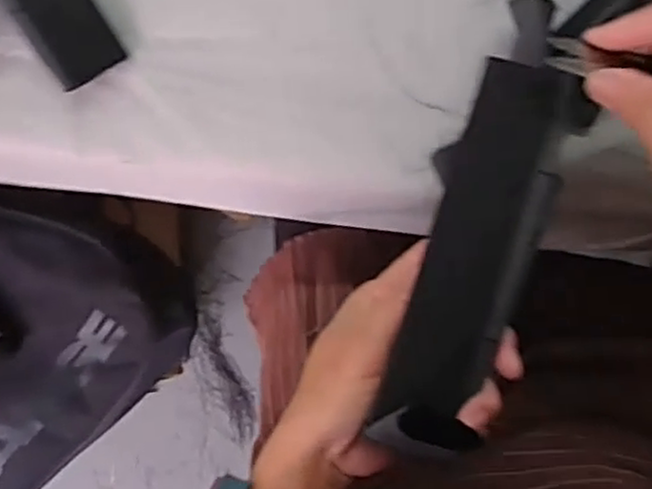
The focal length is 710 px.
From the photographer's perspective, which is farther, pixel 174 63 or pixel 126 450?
pixel 126 450

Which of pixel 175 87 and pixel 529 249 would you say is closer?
pixel 529 249

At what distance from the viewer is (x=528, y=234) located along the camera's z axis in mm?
326

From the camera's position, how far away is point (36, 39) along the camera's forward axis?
1.350 feet

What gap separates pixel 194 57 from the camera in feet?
1.398

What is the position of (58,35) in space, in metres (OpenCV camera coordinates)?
(-0.153, -0.119, 0.415)

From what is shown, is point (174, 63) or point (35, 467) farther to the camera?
point (35, 467)

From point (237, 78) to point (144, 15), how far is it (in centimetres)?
6.6

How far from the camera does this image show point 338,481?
349mm

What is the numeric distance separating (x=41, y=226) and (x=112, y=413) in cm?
22.2

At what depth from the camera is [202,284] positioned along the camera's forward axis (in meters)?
1.145

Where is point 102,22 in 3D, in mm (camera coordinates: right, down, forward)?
(-131, -129, 425)

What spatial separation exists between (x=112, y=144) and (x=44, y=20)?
0.077 m

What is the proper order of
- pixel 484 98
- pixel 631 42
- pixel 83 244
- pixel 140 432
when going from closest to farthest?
1. pixel 631 42
2. pixel 484 98
3. pixel 83 244
4. pixel 140 432

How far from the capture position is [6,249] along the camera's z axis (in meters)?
0.790

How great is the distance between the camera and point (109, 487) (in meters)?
1.176

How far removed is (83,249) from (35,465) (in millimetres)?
272

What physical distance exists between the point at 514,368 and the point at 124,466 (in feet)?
3.280

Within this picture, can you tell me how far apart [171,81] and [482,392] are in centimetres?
25.5

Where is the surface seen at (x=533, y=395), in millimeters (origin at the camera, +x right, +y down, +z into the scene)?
(130, 95, 439)

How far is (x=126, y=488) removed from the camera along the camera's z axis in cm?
117.0

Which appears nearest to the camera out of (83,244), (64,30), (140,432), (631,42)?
(631,42)

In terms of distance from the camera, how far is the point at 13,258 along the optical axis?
2.603 feet
